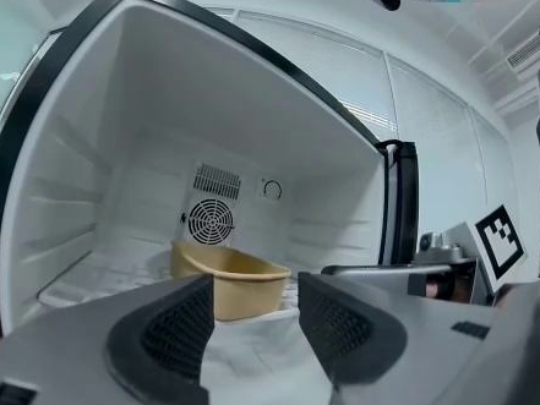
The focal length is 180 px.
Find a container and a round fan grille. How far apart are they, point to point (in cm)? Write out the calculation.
Container: pixel (247, 283), depth ≈ 16.0 cm
Round fan grille: pixel (210, 222), depth ≈ 31.2 cm
Gap across the image ≈ 7.7 cm
Depth gap = 31.2 − 16.0 = 15.2 cm
Total distance = √(gap across the image² + depth gap²) = √(7.7² + 15.2²) = 17.0 cm
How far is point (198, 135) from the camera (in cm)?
30.5
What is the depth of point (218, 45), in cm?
13.7
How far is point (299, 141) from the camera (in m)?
0.27
